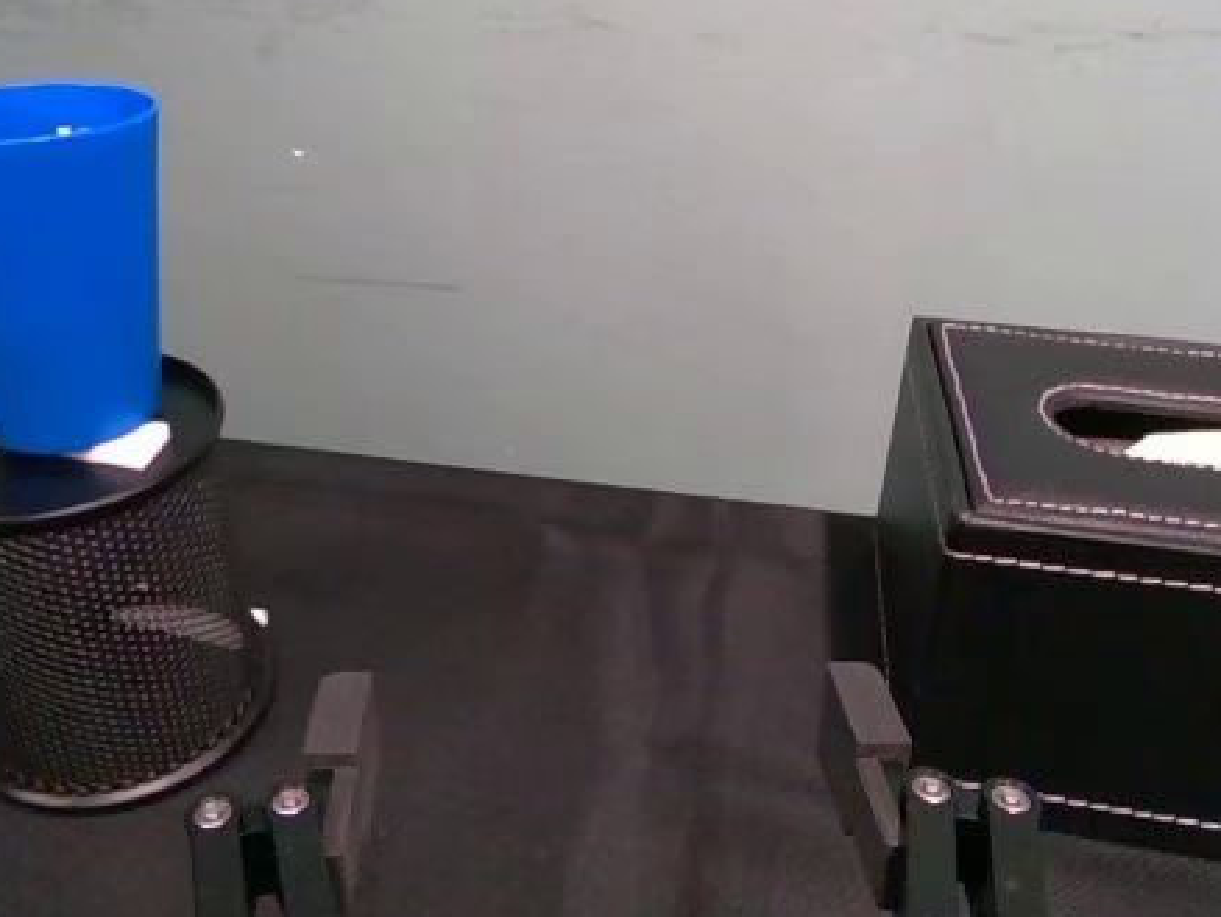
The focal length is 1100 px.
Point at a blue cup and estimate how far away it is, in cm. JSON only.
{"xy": [40, 263], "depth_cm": 24.4}
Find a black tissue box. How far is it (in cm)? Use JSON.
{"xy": [1158, 600], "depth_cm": 25.6}
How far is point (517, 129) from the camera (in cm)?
70.0
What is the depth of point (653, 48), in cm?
66.4
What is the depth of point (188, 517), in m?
0.273
